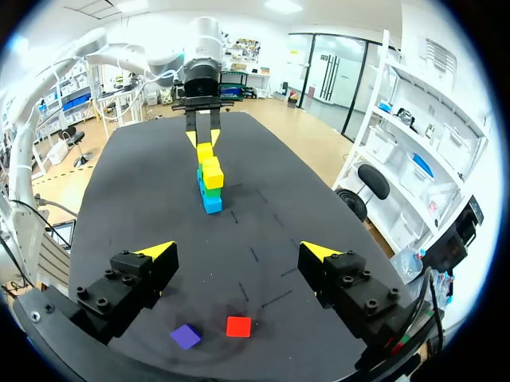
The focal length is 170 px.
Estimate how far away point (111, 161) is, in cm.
42.0
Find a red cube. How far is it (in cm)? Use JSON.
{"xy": [237, 325], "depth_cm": 16.2}
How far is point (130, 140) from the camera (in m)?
0.520
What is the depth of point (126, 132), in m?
0.568
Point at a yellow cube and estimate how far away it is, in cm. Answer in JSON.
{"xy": [213, 174], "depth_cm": 29.0}
